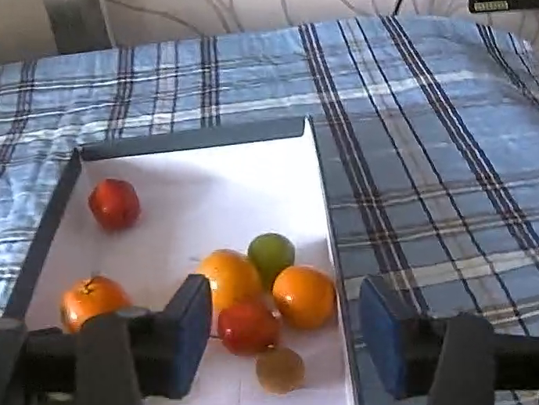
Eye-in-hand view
The large orange fruit at column 303, row 292 — how wide is it in reality? Answer in m. Roughly is fine. Leave out the unit. -> 0.03
If I drew a straight line from the plaid cloth at column 468, row 193 to the large orange fruit at column 303, row 292, how long would it be? Answer in m. Roughly is fine. Leave out the unit. -> 0.15
please estimate depth for the large orange fruit at column 303, row 292
Answer in m. Roughly is fine. Leave out the unit. -> 0.28
